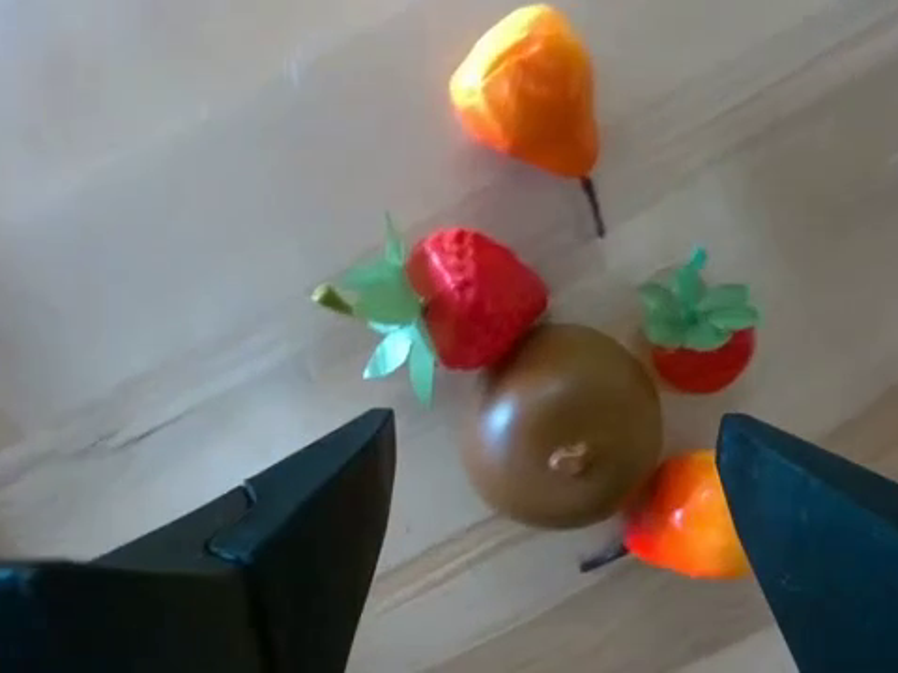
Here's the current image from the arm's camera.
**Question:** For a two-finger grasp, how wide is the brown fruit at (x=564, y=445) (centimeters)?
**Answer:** 4.3 centimeters.

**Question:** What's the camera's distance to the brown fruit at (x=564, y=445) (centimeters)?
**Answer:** 13.0 centimeters.

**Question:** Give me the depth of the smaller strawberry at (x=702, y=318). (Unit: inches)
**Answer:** 5.6 inches.

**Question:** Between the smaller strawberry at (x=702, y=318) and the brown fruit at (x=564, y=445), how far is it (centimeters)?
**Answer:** 4.6 centimeters.

